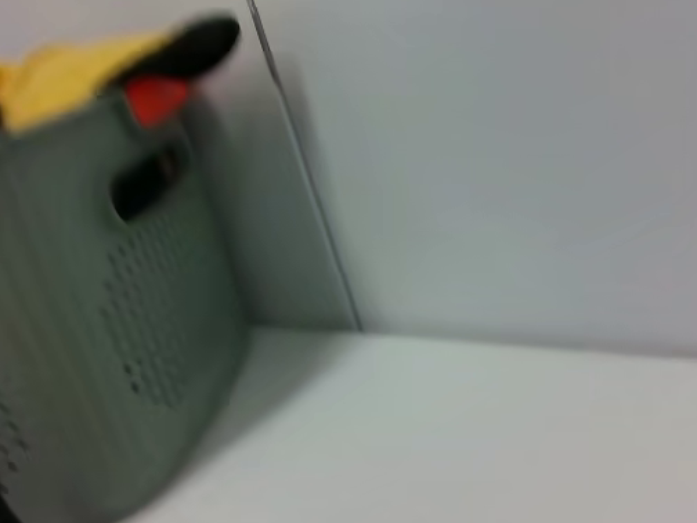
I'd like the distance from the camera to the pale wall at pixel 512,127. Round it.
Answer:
The pale wall at pixel 512,127 sits about 44 centimeters away.
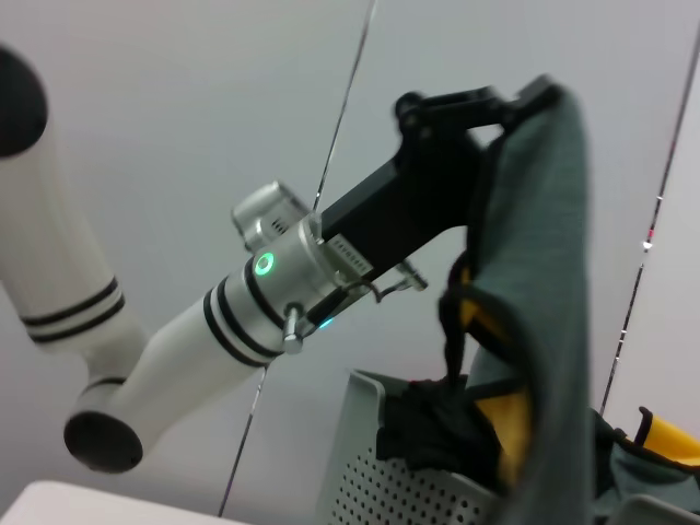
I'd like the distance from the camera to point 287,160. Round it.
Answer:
Point 287,160 sits about 74 centimeters away.
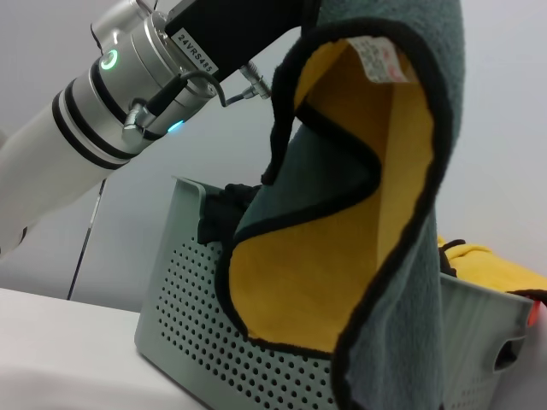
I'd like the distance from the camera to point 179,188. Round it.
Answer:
Point 179,188 sits about 55 centimeters away.
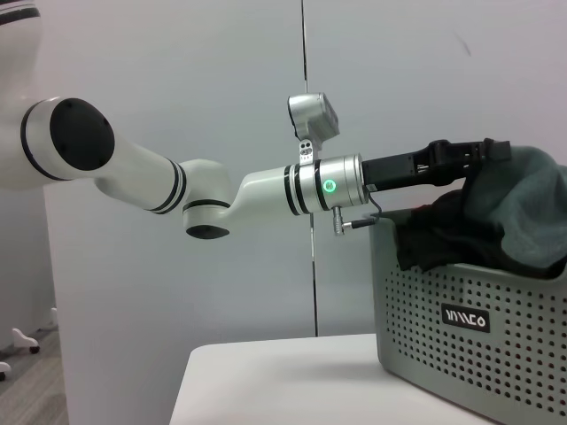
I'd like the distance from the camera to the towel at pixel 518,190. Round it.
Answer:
The towel at pixel 518,190 sits about 50 centimeters away.
